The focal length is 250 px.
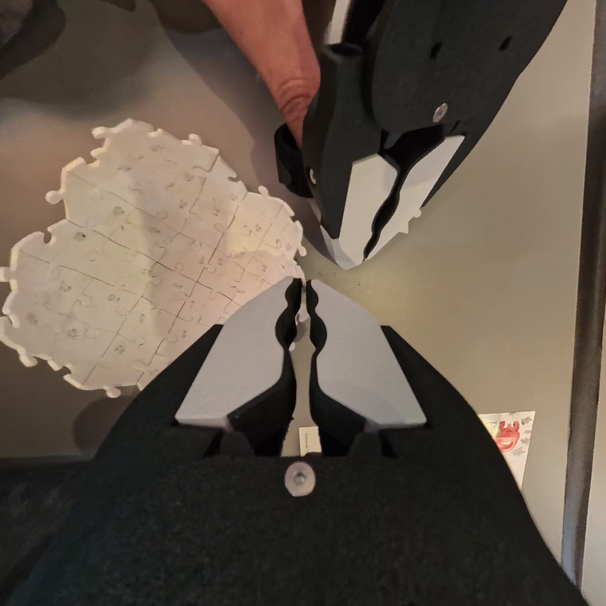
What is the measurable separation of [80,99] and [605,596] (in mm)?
676

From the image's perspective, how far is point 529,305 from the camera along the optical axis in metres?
0.204

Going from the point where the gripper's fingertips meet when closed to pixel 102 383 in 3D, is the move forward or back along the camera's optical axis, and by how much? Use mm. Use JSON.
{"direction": "back", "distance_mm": 20}

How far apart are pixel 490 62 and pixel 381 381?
4.26 inches

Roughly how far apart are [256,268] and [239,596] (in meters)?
0.147

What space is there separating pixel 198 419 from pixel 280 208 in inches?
4.49

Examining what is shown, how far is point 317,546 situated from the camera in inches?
1.62

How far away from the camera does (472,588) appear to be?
0.038 metres

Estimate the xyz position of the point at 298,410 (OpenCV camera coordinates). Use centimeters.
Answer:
(-0.4, 9.3, 22.0)

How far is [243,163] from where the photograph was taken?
0.174 meters

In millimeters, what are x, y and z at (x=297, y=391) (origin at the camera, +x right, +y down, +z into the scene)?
(-5, 75, 215)

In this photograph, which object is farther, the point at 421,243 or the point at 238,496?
the point at 421,243

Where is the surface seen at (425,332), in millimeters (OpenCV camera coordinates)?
(100, 24, 206)

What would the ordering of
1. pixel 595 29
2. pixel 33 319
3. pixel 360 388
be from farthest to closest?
pixel 595 29
pixel 33 319
pixel 360 388

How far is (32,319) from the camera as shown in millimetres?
108

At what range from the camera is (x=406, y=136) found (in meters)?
0.115

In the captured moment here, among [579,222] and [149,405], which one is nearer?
[149,405]

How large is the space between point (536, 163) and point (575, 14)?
85 millimetres

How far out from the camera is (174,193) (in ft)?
0.449

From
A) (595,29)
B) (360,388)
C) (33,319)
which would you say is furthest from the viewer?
(595,29)

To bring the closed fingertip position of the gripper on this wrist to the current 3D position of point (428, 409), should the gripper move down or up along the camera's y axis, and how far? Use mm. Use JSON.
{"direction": "down", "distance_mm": 38}

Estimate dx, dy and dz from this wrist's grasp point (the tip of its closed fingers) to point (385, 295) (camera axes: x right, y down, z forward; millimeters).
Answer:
(65, 5, 56)

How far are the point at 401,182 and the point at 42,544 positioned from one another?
40.5cm

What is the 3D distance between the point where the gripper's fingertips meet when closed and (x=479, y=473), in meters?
0.107

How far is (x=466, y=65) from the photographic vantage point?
79 millimetres

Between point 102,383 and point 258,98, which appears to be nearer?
point 102,383

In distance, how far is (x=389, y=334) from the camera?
0.091m
